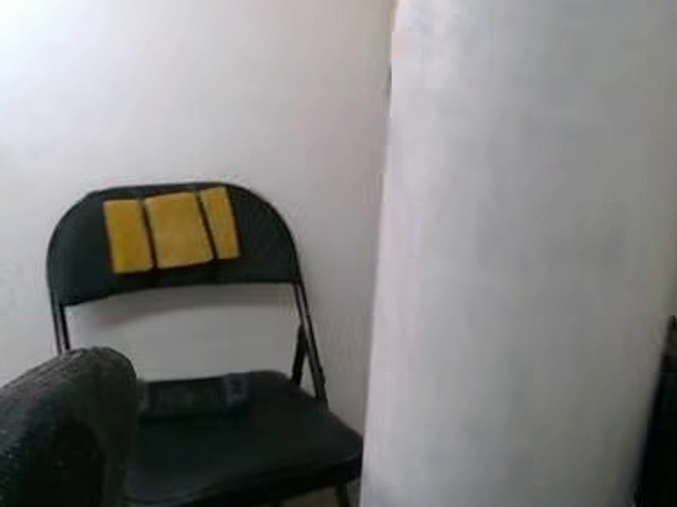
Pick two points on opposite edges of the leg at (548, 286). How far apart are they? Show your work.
Actual size: about 3.1 cm
Opposite edges: (375, 270), (670, 298)
Size in the image = sqrt((670 - 375)^2 + (298 - 270)^2) = 296 px
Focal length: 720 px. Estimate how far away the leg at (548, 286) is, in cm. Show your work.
Distance = focal length * actual size / size in the image = 720 * 3.1 / 296 = 7.5 cm
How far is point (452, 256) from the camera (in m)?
0.07
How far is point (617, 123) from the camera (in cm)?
6.6
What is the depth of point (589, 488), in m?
0.07
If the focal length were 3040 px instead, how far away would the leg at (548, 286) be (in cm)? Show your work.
Distance = focal length * actual size / size in the image = 3040 * 3.1 / 296 = 31.8 cm
